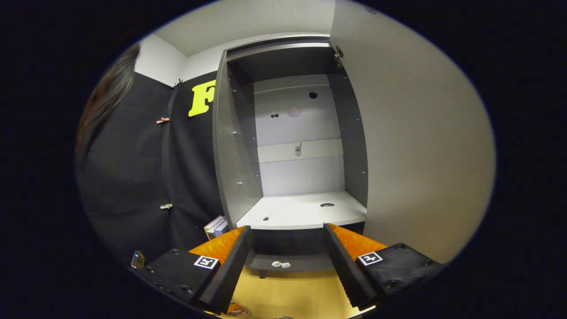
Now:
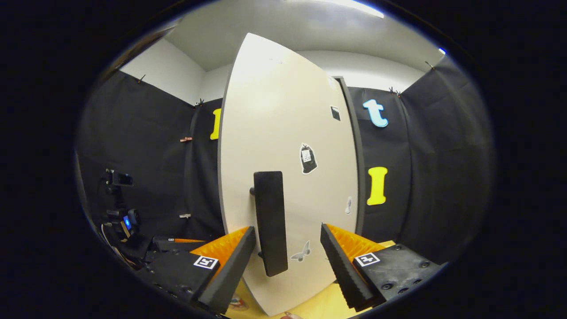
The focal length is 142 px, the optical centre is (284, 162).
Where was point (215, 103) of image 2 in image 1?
[196, 80]
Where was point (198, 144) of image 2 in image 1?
[175, 124]
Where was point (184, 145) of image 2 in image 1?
[161, 127]
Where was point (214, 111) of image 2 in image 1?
[193, 88]
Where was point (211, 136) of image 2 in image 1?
[190, 113]
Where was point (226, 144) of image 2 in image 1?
moved
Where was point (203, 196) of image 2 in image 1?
[184, 181]
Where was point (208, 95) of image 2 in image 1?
[188, 74]
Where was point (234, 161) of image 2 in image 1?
moved
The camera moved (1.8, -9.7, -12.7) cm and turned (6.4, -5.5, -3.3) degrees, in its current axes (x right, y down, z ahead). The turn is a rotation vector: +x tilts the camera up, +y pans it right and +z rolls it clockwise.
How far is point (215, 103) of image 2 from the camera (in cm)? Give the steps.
Match in image 1: (196, 80)
Lens distortion: too large to triangulate
Depth ~ 104.4 cm
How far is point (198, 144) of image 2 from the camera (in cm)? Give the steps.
Match in image 1: (175, 124)
Lens distortion: too large to triangulate
Depth ~ 101.3 cm
